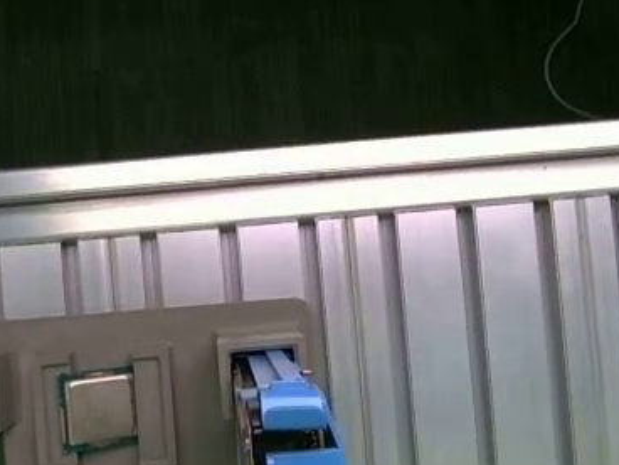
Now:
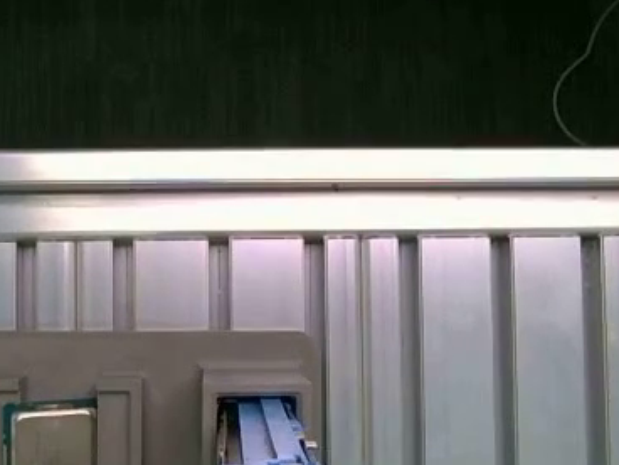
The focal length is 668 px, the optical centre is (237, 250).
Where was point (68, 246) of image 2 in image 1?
[103, 243]
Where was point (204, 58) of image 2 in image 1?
[205, 57]
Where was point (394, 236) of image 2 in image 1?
[374, 214]
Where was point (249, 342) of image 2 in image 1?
[257, 310]
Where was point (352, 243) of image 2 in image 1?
[339, 222]
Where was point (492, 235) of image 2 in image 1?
[457, 206]
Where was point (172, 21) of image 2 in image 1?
[172, 24]
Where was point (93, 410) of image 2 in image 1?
[130, 375]
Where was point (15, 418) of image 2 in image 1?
[68, 386]
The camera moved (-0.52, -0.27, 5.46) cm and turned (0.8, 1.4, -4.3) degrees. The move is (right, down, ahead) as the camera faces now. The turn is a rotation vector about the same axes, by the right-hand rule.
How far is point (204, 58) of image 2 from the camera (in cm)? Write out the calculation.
Same point in image 1: (205, 57)
Lens distortion: small
With the camera's turn undone = (205, 57) rotated by (-0.8, -1.4, 4.3) degrees = (203, 64)
Disparity in y = 64 − 58 = 6 px, too small to triangulate
Depth ≈ 109.0 cm
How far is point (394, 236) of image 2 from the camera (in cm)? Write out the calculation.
Same point in image 1: (374, 214)
Lens distortion: small
With the camera's turn undone = (374, 214) rotated by (-0.8, -1.4, 4.3) degrees = (359, 233)
Disparity in x = 359 − 394 = -35 px
Pixels from centre = 359 − 237 = 122 px
Depth = (focal length × move right − pixels from centre × move ahead) / disparity = (668 × (-0.52) − 122 × 5.46) / (-35) = (-347.36 − 666.12) / (-35) = -1013.48 / (-35) = 29.0 cm
